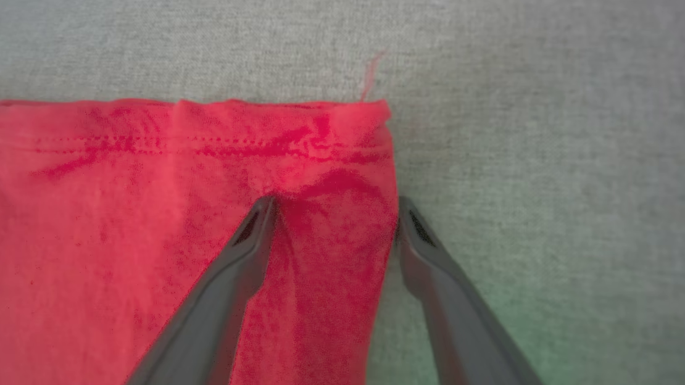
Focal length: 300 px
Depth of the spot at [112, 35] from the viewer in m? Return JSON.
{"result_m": 0.138}
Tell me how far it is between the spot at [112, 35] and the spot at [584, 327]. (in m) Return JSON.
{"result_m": 0.230}
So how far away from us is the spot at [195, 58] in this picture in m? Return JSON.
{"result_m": 0.130}
